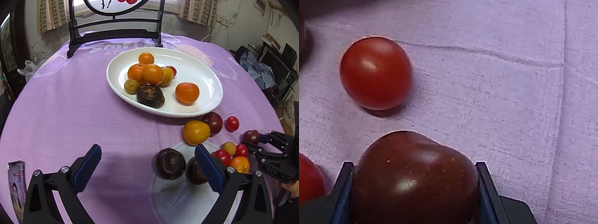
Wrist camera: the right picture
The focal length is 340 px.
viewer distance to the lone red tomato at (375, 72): 13.5 cm.
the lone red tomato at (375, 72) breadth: 3.0 cm.
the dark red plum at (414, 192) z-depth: 9.3 cm.
